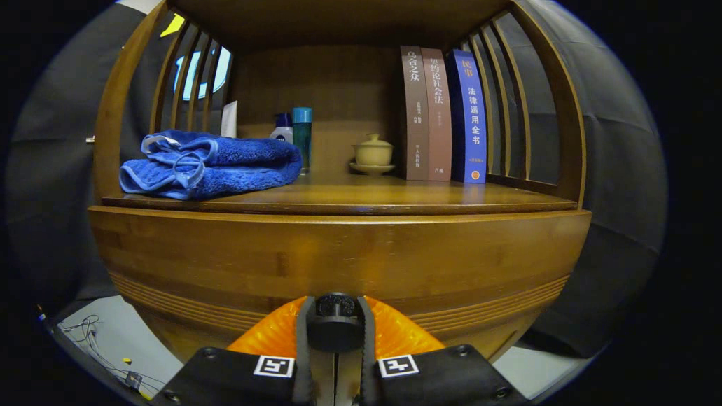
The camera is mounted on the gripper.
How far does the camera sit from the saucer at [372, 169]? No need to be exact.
0.40 meters

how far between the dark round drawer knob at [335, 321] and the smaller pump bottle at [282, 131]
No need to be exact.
0.40 meters

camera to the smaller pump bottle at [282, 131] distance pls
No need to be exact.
0.40 meters

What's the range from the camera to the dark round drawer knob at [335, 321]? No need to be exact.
0.10 meters

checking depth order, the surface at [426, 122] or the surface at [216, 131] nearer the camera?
the surface at [426, 122]

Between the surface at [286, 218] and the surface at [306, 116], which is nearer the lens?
the surface at [286, 218]

